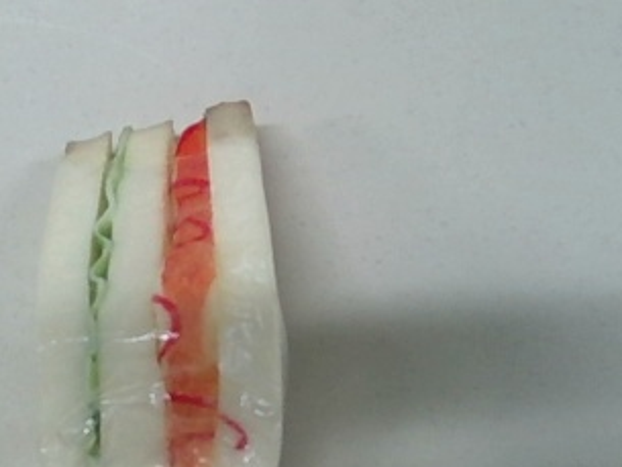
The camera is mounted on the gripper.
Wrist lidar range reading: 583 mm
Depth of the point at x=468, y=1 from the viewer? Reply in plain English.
It's 216 millimeters away.

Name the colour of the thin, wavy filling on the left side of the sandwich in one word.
Green

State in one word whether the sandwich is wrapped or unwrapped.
Wrapped

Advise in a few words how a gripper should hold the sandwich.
Gently, without squashing it

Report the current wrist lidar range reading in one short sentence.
The wrist lidar range reading is 583 mm.

